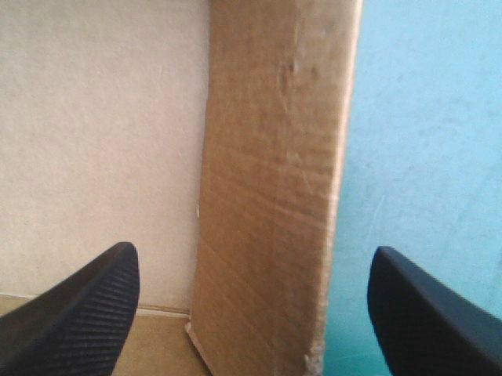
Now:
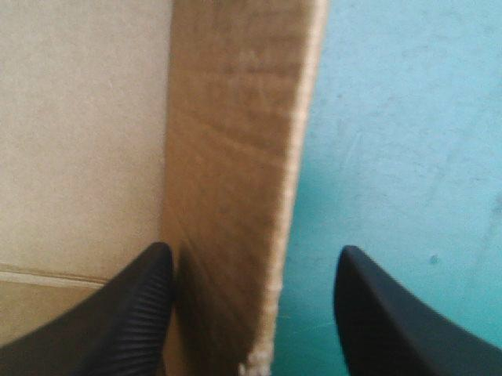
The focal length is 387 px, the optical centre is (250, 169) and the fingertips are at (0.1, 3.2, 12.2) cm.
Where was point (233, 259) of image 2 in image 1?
[290, 288]
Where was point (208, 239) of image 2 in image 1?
[264, 275]
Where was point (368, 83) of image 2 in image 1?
[391, 155]
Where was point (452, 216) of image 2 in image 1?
[464, 266]
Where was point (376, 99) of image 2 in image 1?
[398, 168]
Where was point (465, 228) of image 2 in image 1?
[475, 277]
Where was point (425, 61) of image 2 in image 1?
[439, 138]
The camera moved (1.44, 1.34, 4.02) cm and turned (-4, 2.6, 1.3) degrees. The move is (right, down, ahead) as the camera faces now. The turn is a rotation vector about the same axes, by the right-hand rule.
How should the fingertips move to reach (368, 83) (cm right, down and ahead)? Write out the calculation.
In image 1: (391, 155)
Lens distortion: small
Corrected for the turn = (391, 155) rotated by (4, -2.6, -1.3) degrees = (371, 125)
Parallax in y = 125 - 83 = 42 px
Pixels from centre = 125 - 169 = -44 px
Depth = (focal length * move down - pixels from centre * move ahead) / parallax = (387 * 1.34 - (-44) * 4.02) / 42 = (518.58 - (-176.88)) / 42 = 695.46 / 42 = 16.6 cm
Right of the camera = (x - centre x) * depth / focal length = (368 - 250) * 16.6 / 387 = 5.1 cm
Down from the camera = (y - centre y) * depth / focal length = (83 - 169) * 16.6 / 387 = -3.7 cm
From the fingertips = (right, down, depth) - fingertips = (5.1, -3.7, 16.6) - (0.1, 3.2, 12.2) = (5.0, -6.9, 4.4) cm
Between the fingers? no
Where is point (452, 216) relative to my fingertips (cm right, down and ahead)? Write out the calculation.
In image 1: (464, 266)
Lens distortion: small
Corrected for the turn = (464, 266) rotated by (4, -2.6, -1.3) degrees = (441, 231)
Parallax in y = 231 - 216 = 15 px
Pixels from centre = 231 - 169 = 62 px
Depth = (focal length * move down - pixels from centre * move ahead) / parallax = (387 * 1.34 - 62 * 4.02) / 15 = (518.58 - 249.24) / 15 = 269.34 / 15 = 18.0 cm
Right of the camera = (x - centre x) * depth / focal length = (452 - 250) * 18.0 / 387 = 9.4 cm
Down from the camera = (y - centre y) * depth / focal length = (216 - 169) * 18.0 / 387 = 2.2 cm
From the fingertips = (right, down, depth) - fingertips = (9.4, 2.2, 18.0) - (0.1, 3.2, 12.2) = (9.3, -1.0, 5.8) cm
Between the fingers? no
